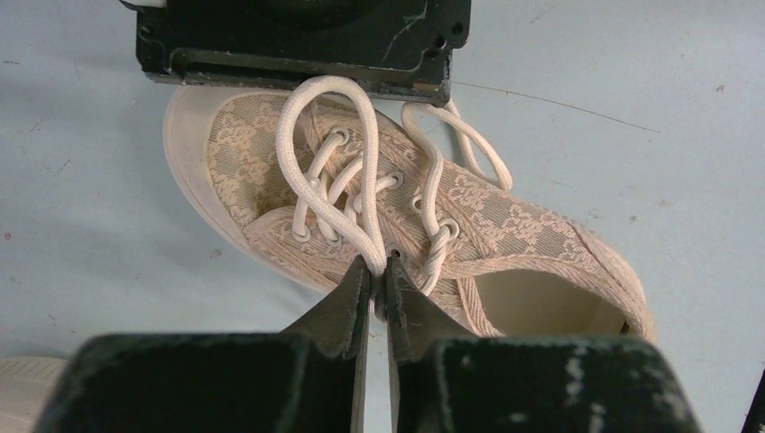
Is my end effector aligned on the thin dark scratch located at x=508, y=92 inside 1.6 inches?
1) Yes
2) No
2
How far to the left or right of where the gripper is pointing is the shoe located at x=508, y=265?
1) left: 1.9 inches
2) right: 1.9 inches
2
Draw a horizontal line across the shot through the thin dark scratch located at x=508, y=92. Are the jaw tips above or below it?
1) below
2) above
1
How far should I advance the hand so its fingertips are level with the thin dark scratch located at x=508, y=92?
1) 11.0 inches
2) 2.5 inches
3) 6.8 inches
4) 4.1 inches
4
